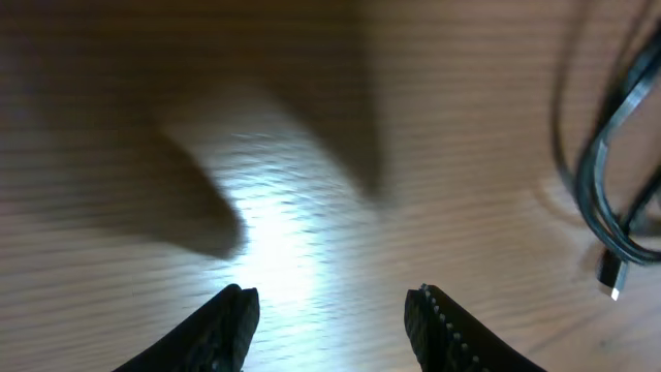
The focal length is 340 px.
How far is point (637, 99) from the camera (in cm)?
12.9
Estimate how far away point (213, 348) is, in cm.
7.5
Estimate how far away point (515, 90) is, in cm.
11.0
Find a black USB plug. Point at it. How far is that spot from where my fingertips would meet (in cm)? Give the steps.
Where the fingertips would meet: pixel (329, 305), depth ≈ 9.5 cm
Black USB plug: pixel (614, 269), depth ≈ 18.4 cm
Ahead = object depth − fingertip depth = 18.4 − 9.5 = 8.9 cm
Right of the fingertips ≈ 15.7 cm
Down from the fingertips ≈ 1.2 cm
Distance = √(ahead² + right² + down²) = √(8.9² + 15.7² + 1.2²) = 18.1 cm
